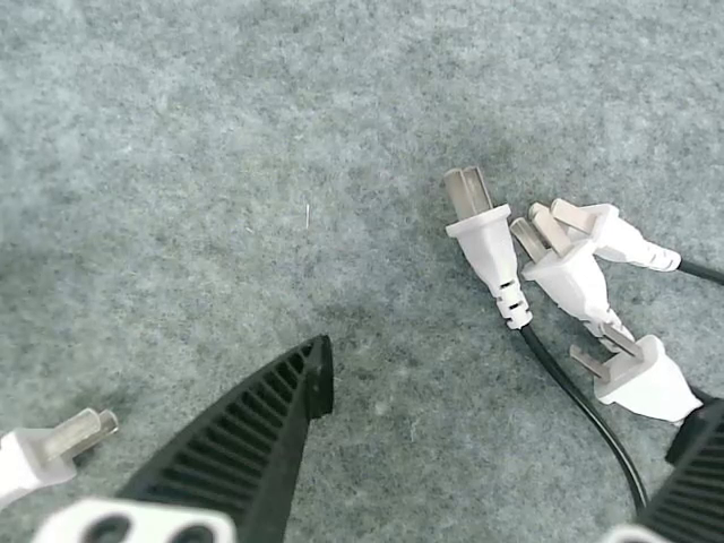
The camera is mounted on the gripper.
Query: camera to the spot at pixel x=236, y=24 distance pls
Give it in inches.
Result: 7.2 inches
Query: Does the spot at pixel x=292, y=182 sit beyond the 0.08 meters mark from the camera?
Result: Yes
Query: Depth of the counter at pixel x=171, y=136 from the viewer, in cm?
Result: 16.7 centimeters
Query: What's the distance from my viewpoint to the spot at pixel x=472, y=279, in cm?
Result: 17.2 centimeters
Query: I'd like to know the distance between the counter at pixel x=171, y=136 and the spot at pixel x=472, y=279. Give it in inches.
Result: 4.3 inches
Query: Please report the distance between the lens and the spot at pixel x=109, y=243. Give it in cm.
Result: 15.6 centimeters
